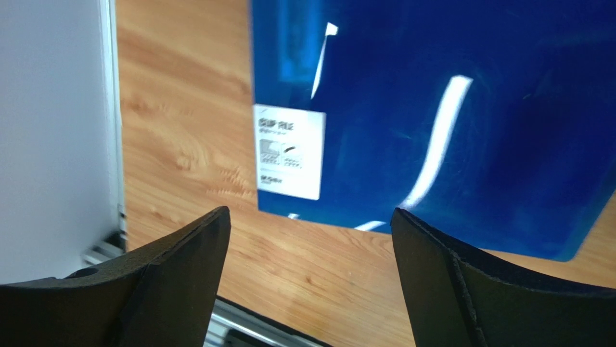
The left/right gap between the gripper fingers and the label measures 1.6 cm left.
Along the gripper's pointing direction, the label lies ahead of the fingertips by 9.1 cm.
